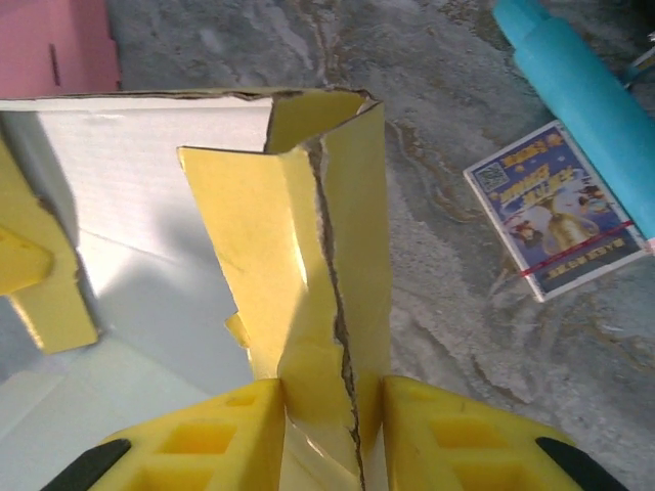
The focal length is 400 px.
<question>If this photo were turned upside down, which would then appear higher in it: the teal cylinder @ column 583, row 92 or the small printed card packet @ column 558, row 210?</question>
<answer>the small printed card packet</answer>
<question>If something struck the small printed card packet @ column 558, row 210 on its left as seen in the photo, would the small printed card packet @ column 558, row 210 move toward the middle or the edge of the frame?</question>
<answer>the edge</answer>
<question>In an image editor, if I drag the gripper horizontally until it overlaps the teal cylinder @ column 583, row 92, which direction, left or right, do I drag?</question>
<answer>right</answer>
